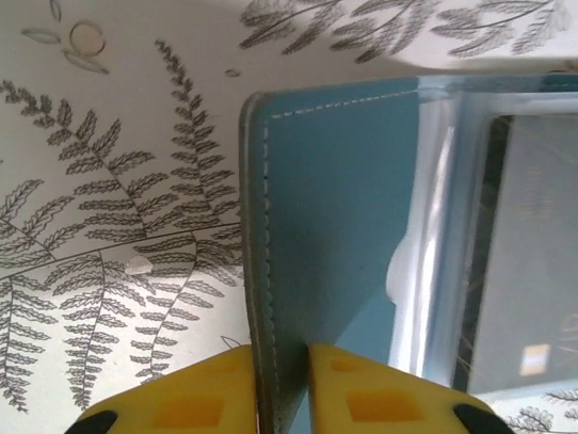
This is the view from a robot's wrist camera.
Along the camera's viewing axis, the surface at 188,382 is 7.2 centimetres out.
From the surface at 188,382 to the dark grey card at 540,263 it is 10.2 centimetres.
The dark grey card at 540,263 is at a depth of 12.0 centimetres.
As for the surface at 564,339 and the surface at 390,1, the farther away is the surface at 564,339.
